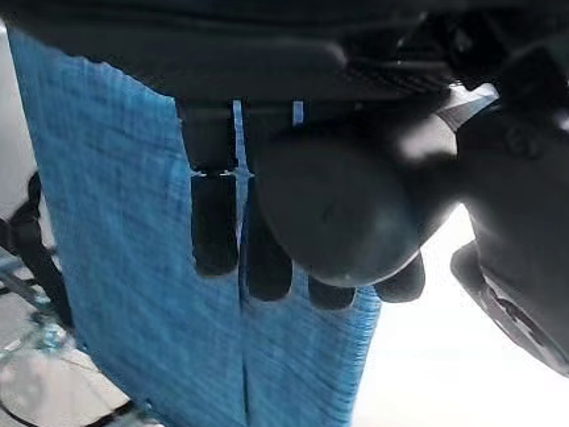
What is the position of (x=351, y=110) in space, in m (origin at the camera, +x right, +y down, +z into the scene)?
(0.015, -0.024, 0.091)

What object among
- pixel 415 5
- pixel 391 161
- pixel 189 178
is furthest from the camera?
pixel 189 178

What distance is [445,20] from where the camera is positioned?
61 millimetres

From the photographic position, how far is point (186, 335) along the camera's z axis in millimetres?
404

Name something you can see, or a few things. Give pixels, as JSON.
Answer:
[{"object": "blue back cloth", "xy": [173, 236]}]

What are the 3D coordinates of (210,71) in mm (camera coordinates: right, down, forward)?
(-13, -25, 72)

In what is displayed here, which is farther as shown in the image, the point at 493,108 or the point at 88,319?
the point at 88,319

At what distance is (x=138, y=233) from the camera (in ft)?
1.32

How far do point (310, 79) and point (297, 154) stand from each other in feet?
0.07

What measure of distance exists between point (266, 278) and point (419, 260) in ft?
0.17

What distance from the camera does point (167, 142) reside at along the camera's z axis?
1.139ft

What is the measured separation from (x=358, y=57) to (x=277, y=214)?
0.143 ft

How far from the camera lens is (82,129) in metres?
0.41

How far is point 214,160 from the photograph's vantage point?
0.14 metres

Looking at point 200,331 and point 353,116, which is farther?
point 200,331

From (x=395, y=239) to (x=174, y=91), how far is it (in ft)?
0.19

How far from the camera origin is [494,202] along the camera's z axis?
3.02 inches

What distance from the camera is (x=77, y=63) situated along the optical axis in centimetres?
38.2
